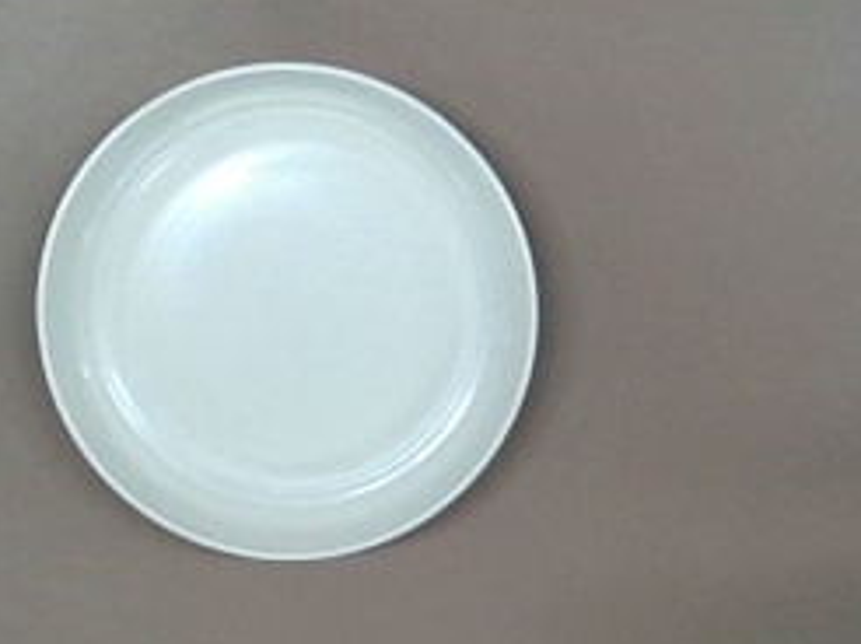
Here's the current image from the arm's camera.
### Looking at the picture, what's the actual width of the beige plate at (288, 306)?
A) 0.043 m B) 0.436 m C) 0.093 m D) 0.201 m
D

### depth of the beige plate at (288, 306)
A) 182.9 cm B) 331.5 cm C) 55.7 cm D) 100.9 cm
C

